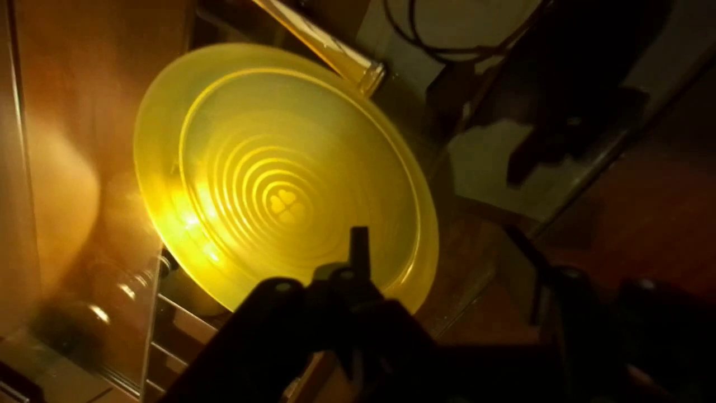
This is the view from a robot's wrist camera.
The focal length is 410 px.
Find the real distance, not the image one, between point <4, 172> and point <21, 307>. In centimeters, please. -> Straight-line distance, point <4, 172> to point <21, 307>: 26.0 centimeters.
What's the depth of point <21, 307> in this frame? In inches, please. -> Measured from the camera, point <21, 307> is 23.9 inches away.
